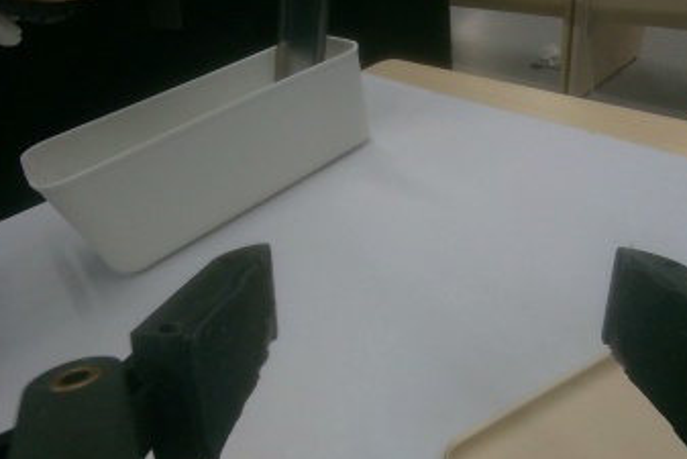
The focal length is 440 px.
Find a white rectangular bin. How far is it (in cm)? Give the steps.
Pixel: (149, 174)
Endpoints: (66, 215), (362, 94)
Apparent span = sqrt((362 - 66)**2 + (215 - 94)**2) = 320 px
Real span ~ 25.7 cm
Depth = focal length * real span / apparent span = 440 * 25.7 / 320 = 35.3 cm
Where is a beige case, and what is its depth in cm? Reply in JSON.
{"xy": [588, 435], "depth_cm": 20.7}
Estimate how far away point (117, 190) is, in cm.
31.3
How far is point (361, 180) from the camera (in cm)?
40.4
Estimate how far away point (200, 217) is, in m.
0.364
